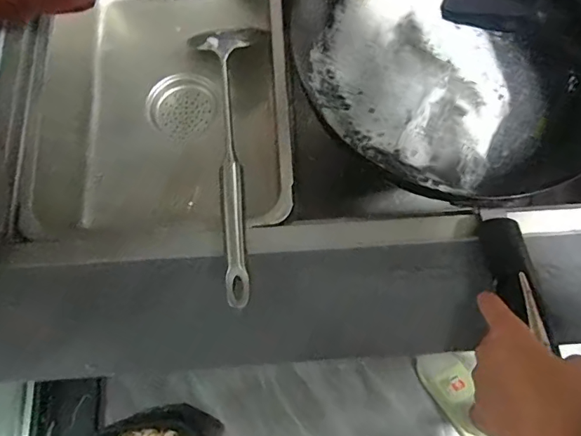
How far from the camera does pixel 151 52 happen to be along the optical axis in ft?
1.925

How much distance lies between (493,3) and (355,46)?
210 mm

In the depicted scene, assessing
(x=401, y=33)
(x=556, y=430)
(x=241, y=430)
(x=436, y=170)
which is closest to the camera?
(x=556, y=430)

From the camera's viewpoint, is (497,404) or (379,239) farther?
(379,239)

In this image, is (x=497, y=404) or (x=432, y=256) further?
(x=432, y=256)

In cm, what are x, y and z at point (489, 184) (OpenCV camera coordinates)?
(20.8, -3.5, 47.3)

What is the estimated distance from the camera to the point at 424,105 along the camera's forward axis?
512 mm

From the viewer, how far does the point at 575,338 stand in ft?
1.172

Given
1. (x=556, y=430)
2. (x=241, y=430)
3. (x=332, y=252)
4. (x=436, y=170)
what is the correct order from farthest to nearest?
(x=241, y=430) > (x=436, y=170) > (x=332, y=252) > (x=556, y=430)

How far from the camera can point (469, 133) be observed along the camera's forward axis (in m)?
0.494

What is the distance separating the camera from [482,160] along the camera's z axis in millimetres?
482

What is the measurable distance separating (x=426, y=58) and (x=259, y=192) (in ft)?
0.827

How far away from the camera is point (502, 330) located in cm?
30.6

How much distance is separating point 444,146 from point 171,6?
382 millimetres

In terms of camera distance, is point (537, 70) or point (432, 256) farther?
point (537, 70)

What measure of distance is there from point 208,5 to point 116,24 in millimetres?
117

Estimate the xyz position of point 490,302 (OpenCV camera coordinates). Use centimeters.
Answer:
(14.5, 6.1, 32.8)

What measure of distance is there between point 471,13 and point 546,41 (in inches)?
7.58

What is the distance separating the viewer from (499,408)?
28.7cm

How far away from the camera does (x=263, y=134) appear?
1.705ft

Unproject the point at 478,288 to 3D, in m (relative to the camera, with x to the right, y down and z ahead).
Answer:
(0.153, 0.057, 0.371)

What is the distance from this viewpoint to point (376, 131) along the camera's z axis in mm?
506

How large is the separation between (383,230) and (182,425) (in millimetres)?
676
